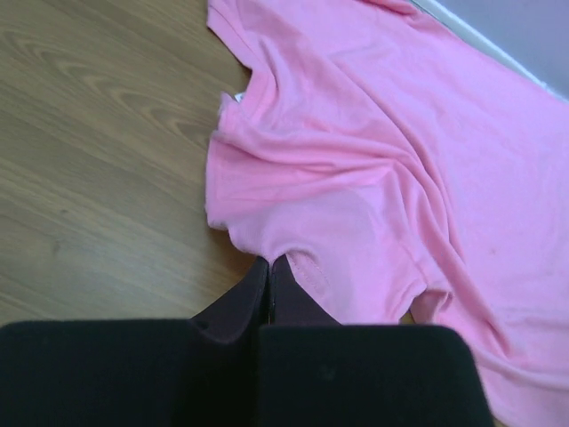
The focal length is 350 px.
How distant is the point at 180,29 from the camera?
320 millimetres

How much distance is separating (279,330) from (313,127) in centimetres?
30.8

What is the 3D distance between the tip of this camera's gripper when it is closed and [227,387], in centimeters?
9.5

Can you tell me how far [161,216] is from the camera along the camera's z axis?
0.27 meters

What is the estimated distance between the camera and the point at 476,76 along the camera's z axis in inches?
17.22

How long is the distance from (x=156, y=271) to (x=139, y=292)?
0.02 meters

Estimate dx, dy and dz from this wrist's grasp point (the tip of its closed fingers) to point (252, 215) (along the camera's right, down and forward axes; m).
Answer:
(-0.022, -0.020, 0.132)

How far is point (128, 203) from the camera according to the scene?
263 millimetres

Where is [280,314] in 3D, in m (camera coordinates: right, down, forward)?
(-0.002, 0.023, 0.083)

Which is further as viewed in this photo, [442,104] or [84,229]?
[442,104]

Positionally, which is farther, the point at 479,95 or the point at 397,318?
the point at 479,95

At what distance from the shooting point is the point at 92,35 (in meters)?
0.29

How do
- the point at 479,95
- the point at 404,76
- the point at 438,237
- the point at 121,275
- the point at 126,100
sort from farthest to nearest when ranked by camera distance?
the point at 479,95, the point at 404,76, the point at 438,237, the point at 126,100, the point at 121,275

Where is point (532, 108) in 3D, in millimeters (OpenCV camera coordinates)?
(324, -144, 455)

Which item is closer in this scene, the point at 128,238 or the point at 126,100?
the point at 128,238

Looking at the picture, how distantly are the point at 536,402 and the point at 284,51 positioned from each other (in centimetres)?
41.8

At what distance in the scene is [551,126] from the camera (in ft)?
1.50

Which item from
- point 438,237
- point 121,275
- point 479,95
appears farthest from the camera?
point 479,95

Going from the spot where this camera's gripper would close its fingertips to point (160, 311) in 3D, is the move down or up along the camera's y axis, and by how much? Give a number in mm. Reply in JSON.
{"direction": "down", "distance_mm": 49}

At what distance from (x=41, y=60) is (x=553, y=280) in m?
0.54

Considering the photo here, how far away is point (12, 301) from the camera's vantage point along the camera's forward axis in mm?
223

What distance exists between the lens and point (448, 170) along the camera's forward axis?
1.232 feet

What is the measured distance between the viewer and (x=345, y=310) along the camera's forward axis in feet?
0.90

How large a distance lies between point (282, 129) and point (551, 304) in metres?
0.34

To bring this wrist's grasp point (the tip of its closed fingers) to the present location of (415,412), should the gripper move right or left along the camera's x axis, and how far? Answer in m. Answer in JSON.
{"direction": "right", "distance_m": 0.017}

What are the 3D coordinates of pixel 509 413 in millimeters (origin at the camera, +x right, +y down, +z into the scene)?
(205, 180, 317)

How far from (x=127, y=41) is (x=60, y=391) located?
341 millimetres
